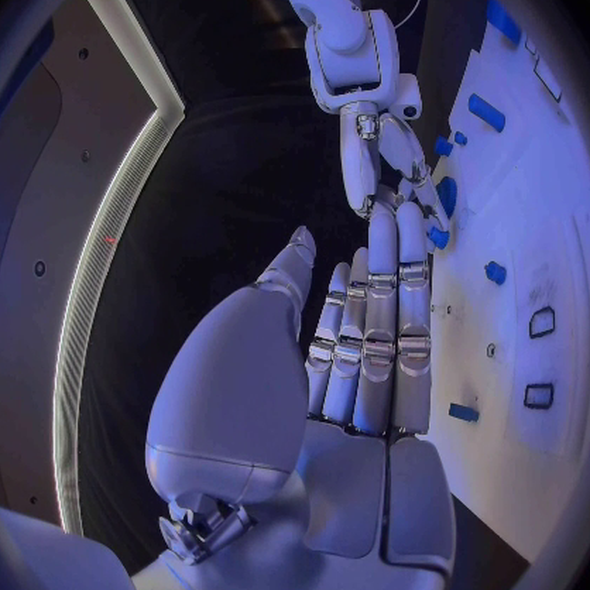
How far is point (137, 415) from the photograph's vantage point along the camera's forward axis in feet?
2.118

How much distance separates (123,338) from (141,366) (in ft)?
0.717

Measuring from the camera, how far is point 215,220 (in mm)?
772

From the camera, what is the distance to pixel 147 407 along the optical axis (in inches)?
25.38

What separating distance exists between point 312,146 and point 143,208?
105.2cm

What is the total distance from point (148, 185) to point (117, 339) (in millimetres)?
819

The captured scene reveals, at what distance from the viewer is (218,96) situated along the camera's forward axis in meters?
1.023

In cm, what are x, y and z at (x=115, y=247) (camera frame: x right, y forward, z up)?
(-118.7, 92.3, 27.2)

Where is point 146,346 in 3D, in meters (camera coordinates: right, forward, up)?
(-0.688, 0.715, -0.185)

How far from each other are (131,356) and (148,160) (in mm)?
1057

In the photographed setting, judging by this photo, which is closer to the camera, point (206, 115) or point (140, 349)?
point (140, 349)

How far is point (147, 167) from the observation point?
0.988 m

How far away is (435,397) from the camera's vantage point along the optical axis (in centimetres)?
18.8

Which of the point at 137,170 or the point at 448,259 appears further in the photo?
the point at 137,170

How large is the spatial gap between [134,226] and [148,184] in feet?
0.869

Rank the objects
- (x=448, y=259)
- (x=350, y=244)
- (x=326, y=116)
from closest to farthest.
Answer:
1. (x=448, y=259)
2. (x=350, y=244)
3. (x=326, y=116)

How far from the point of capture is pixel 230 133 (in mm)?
893

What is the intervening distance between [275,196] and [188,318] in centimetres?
52.4

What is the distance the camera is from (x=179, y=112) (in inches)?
41.60

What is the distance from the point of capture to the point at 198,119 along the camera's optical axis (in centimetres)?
103.2

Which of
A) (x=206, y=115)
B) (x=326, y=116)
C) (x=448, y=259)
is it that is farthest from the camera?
(x=206, y=115)

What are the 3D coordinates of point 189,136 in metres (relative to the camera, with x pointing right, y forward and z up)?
(-0.678, 0.999, 0.853)

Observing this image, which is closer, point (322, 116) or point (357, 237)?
point (357, 237)
